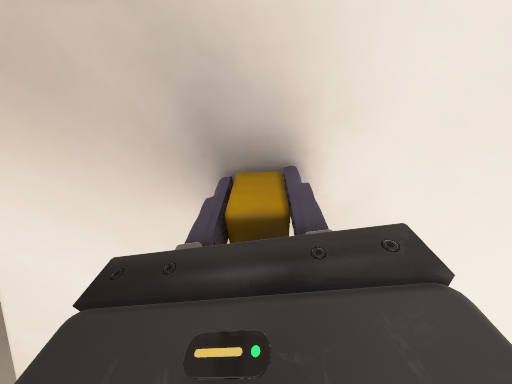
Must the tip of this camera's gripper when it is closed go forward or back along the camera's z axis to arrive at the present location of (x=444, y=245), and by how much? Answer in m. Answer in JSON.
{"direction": "forward", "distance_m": 0.032}

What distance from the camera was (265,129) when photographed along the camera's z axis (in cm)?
13.1

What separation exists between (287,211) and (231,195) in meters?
0.038

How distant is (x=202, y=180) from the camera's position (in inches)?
6.12

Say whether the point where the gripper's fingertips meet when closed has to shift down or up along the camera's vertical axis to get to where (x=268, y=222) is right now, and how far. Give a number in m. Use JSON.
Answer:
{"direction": "down", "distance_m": 0.025}

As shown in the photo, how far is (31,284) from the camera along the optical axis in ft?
0.828

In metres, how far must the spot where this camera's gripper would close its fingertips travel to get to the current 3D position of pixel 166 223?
0.104

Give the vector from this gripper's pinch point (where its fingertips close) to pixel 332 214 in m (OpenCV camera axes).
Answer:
(0.068, 0.029, 0.017)

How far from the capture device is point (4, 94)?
0.126 m

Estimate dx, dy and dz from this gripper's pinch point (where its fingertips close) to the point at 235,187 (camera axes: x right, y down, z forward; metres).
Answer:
(-0.017, 0.005, -0.027)

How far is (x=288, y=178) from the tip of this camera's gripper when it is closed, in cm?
3.2

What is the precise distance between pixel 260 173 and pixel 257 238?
5.2 centimetres

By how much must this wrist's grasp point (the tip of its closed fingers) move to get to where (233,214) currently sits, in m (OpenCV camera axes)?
(-0.015, 0.021, -0.050)

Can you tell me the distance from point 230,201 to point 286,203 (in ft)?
0.110

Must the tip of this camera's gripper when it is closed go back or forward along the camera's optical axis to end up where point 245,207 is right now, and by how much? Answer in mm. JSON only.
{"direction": "back", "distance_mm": 47}

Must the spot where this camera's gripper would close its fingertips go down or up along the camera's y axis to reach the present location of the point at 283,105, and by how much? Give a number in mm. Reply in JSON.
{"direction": "up", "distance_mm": 49}

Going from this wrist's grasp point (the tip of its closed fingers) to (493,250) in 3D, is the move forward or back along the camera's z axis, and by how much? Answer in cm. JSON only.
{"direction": "forward", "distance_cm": 3.3}

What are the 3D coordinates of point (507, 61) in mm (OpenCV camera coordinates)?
(145, -75, 106)

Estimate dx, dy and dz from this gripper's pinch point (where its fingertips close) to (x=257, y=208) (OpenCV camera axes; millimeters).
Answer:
(-2, 18, -49)

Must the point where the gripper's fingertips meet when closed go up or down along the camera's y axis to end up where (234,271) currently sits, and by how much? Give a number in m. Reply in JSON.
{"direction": "down", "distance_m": 0.033}
